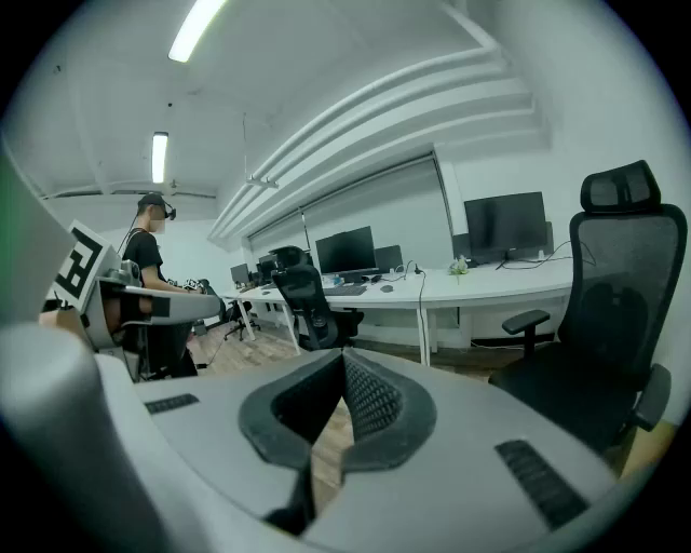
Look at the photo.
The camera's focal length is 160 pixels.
Q1. Tell me how far into the scene the point at x=302, y=337 sits, measured from the camera. (Unit: cm) Digits only.
A1. 118

Q2. Give me the depth of the point at x=259, y=270. (Unit: cm) Digits only.
A2. 259

Q3. depth of the mouse located at x=385, y=288
(Unit: cm) Digits only.
A3. 98

Q4. I'm trying to tell which is farther from the camera, the point at x=445, y=181 or the point at x=376, y=324.
A4. point at x=376, y=324

Q5. Is it the point at x=342, y=280 or the point at x=221, y=259 that's closer to the camera?
A5. point at x=342, y=280

Q6. Between the point at x=445, y=181 and the mouse located at x=385, y=288, what's the distance in cm? Digits only.
A6. 96

Q7. Please report the distance between the lens and the point at x=384, y=340. (Unit: cm) Digits only.
A7. 172

Q8. Between the point at x=221, y=259 and the point at x=342, y=280, how far is it in cm? Digits only.
A8. 329

